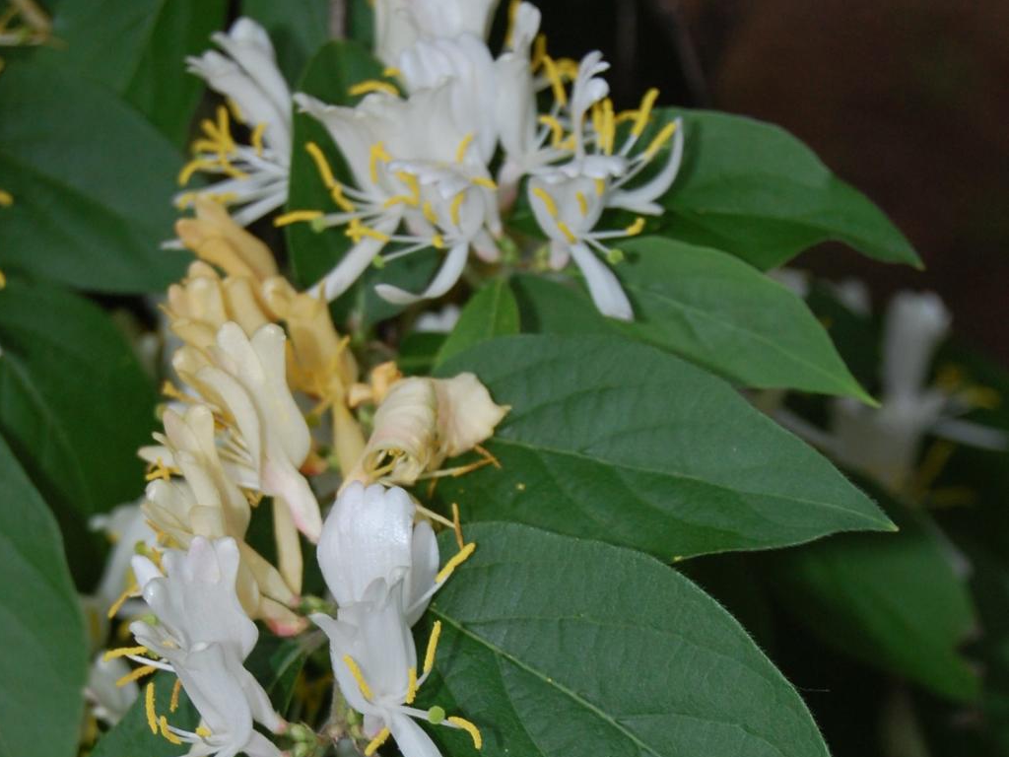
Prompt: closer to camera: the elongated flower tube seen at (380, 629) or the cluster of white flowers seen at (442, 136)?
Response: Between the elongated flower tube seen at (380, 629) and the cluster of white flowers seen at (442, 136), the one that comes first in depth is the elongated flower tube.

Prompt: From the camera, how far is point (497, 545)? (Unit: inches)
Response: Point (497, 545) appears at a camera distance of 8.8 in.

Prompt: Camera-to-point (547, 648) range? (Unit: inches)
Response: The picture puts point (547, 648) at a depth of 8.6 in.

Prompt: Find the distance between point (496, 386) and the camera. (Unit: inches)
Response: The scene depth at point (496, 386) is 9.4 in.

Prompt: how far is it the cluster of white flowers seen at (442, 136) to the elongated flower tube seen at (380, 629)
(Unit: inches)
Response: Measured in 3D, the distance from the cluster of white flowers seen at (442, 136) to the elongated flower tube seen at (380, 629) is 2.5 in.

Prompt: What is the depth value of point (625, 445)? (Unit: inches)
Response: Point (625, 445) lies at roughly 9.2 in from the camera.

